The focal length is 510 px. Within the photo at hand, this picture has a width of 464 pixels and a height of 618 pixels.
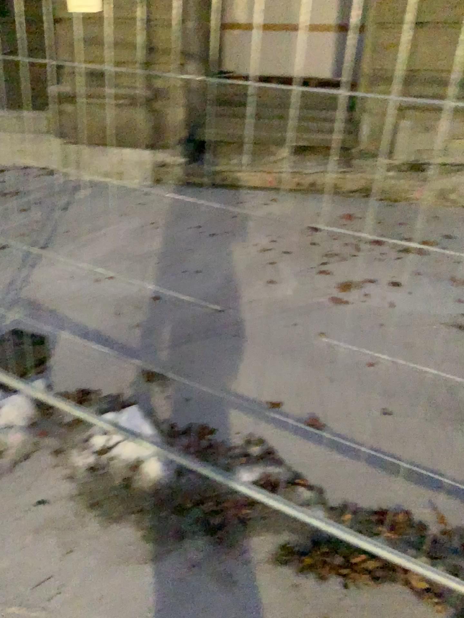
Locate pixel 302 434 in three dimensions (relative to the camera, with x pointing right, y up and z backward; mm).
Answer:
(313, -584, -2250)

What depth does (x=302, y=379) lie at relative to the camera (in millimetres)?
2680

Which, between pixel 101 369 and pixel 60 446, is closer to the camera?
pixel 60 446

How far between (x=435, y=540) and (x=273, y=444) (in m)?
0.70

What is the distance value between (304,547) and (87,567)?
70 cm

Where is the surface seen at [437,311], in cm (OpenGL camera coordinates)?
(141, -6, -349)

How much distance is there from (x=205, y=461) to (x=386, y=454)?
2.54 ft

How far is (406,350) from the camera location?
9.90 feet

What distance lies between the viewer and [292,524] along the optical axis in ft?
5.86

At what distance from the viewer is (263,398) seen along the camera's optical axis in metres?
2.48

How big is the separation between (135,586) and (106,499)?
363mm

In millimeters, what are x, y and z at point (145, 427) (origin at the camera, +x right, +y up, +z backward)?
(-366, -533, -2176)

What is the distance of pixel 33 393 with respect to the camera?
2.12m

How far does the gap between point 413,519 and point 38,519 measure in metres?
1.32

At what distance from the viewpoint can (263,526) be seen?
1773 millimetres

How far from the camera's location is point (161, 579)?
1.58 meters

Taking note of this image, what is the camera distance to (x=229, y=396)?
8.16 ft

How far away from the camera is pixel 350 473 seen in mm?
2037

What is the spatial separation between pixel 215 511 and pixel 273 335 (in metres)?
1.42
